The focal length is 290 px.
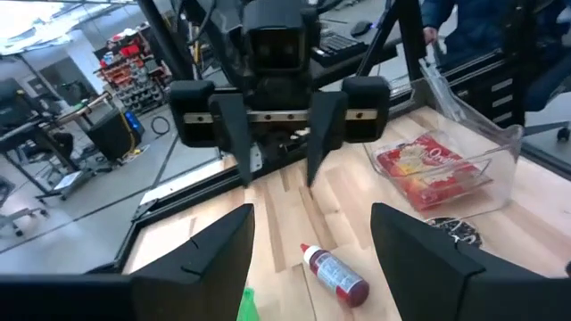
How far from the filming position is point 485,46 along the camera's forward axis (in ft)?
3.991

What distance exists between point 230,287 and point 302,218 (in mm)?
428

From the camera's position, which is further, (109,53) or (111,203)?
(109,53)

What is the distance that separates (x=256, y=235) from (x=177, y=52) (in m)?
0.720

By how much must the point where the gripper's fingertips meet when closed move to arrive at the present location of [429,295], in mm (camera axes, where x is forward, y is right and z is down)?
(-38, 25, 14)

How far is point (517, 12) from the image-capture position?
59.4cm

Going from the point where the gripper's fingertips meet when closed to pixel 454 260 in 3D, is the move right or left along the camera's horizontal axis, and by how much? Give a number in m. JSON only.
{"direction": "right", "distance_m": 0.027}

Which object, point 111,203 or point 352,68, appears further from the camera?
point 111,203

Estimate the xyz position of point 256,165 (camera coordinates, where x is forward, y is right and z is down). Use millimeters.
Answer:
(662, -72, 4)

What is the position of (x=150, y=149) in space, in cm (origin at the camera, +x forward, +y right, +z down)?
(402.8, -192.7, -19.9)

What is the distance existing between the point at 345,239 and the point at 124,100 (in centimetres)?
518.9

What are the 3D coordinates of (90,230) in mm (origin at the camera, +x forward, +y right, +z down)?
(2684, -1852, 628)

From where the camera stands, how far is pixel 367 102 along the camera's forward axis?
24.2 cm

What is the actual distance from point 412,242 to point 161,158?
12.590 ft

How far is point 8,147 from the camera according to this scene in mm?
3266

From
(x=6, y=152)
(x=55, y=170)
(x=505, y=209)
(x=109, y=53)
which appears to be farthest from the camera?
(x=109, y=53)

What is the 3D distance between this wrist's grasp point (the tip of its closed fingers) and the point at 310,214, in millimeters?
396

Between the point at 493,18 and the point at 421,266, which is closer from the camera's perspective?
the point at 421,266

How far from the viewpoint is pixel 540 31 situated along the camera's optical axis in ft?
1.985

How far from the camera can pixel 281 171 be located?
650mm

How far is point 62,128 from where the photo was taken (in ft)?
12.729

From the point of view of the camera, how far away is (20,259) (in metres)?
2.745

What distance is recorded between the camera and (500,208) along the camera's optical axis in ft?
1.209

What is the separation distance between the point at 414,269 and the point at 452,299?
0.015 metres

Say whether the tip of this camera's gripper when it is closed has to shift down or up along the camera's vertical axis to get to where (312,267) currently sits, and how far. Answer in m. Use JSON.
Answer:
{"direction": "down", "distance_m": 0.117}

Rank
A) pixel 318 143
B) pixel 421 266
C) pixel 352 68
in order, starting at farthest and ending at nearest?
pixel 352 68
pixel 318 143
pixel 421 266

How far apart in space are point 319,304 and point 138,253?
42.2 centimetres
